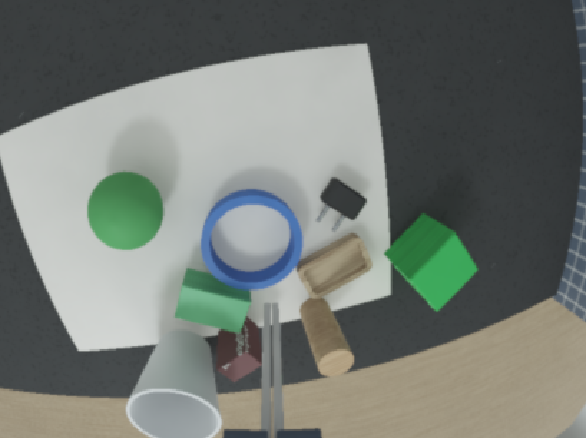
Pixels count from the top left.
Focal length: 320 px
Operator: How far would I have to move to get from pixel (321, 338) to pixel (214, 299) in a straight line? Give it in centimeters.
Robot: approximately 10 cm
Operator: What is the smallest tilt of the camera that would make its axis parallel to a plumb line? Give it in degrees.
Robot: approximately 21°
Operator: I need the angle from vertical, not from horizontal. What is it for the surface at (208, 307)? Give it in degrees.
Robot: approximately 90°
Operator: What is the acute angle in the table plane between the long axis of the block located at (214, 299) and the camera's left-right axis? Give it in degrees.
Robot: approximately 20°
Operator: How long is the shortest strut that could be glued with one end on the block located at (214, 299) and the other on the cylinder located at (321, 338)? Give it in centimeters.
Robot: approximately 6 cm
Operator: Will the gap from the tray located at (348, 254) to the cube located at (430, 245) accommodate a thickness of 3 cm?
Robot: nope
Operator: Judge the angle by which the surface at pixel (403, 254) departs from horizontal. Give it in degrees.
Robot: approximately 90°
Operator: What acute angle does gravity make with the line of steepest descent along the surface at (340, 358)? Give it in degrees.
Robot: approximately 89°
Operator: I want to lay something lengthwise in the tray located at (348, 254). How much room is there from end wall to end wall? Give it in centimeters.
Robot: approximately 6 cm
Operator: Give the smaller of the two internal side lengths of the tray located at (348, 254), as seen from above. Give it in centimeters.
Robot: approximately 3 cm
